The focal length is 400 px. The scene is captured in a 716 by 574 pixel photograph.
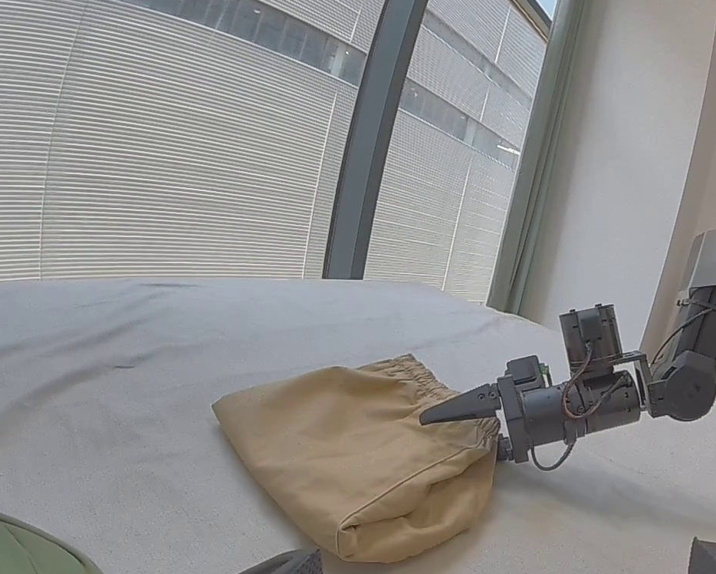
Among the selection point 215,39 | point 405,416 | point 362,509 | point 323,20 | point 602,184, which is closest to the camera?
point 362,509

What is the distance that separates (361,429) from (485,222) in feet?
6.263

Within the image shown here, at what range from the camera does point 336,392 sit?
0.428m

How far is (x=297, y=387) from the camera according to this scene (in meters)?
0.426

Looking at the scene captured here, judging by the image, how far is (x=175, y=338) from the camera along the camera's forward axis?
2.144 feet

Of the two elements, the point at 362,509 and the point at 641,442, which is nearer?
the point at 362,509

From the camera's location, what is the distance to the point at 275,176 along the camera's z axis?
1.416 m

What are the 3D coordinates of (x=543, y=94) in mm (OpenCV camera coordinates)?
(903, -1059, 1876)

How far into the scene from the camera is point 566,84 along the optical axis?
1891 millimetres

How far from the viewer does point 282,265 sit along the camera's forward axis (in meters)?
1.508

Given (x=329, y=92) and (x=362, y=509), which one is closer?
(x=362, y=509)

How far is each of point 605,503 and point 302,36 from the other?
5.131 feet

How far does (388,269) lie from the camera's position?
68.69 inches

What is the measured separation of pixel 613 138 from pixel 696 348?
77.67 inches

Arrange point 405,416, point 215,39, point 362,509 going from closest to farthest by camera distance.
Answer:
point 362,509 → point 405,416 → point 215,39

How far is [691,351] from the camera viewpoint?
0.930ft

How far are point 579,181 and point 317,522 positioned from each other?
7.084ft

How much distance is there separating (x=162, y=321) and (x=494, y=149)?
184.4 centimetres

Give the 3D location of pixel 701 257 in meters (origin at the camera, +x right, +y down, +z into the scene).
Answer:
(0.323, -0.042, 0.289)

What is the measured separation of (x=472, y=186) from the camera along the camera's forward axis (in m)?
1.974

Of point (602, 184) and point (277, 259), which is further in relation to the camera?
point (602, 184)

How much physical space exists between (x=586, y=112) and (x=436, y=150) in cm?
92.1

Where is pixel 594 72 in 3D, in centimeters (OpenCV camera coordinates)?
(119.0, -125.0, 182.5)
